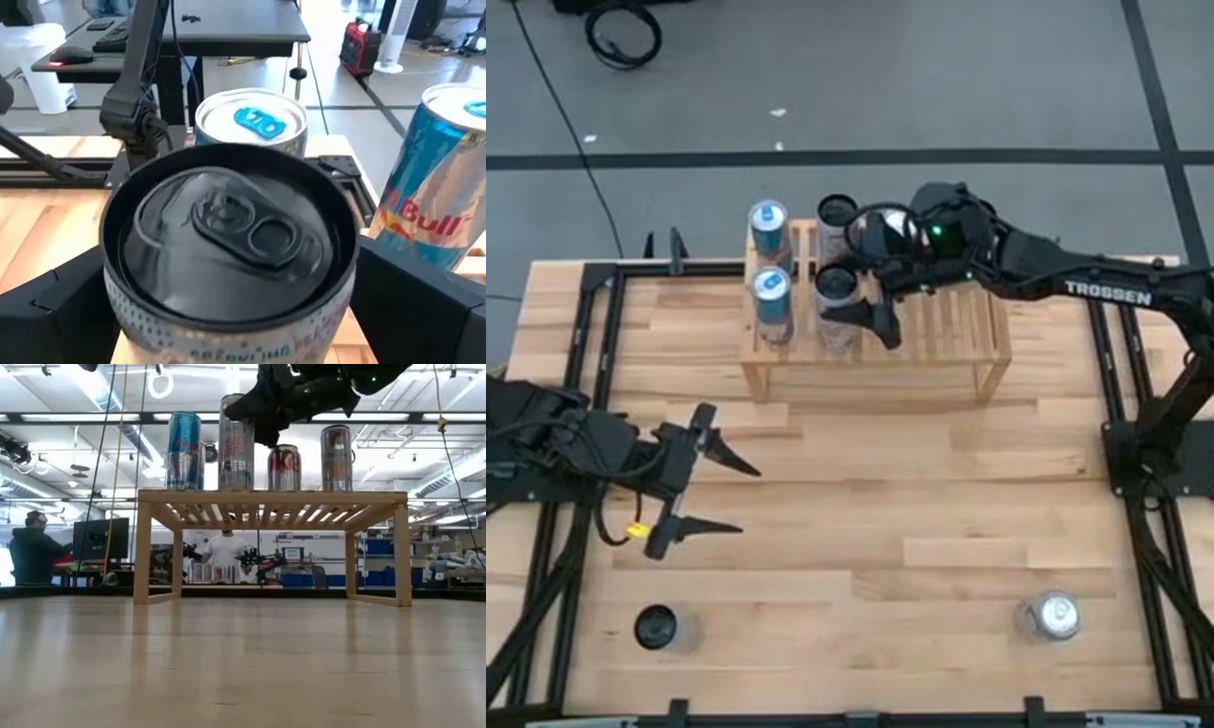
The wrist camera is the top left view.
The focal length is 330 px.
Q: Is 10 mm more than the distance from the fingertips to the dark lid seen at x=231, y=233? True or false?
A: false
